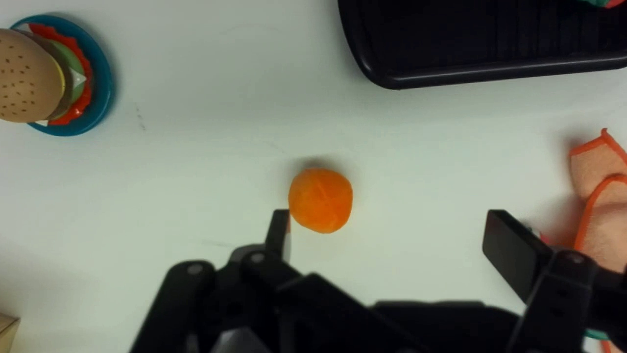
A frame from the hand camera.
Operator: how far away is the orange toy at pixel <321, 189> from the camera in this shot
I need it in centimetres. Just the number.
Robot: 30
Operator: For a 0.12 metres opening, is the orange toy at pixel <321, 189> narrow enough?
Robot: yep
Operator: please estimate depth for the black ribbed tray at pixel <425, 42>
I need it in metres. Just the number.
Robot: 0.31
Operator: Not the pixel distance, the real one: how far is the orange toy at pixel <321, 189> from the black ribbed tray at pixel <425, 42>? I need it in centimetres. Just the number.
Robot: 15
